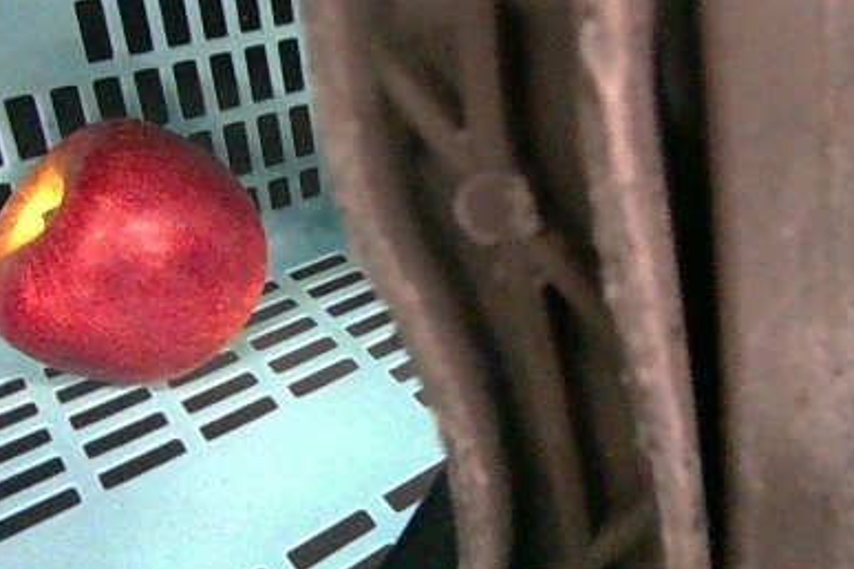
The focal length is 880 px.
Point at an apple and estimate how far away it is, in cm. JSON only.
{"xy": [124, 252], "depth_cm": 23.7}
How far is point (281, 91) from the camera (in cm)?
32.0
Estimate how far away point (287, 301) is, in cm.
30.5
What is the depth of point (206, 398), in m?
0.259
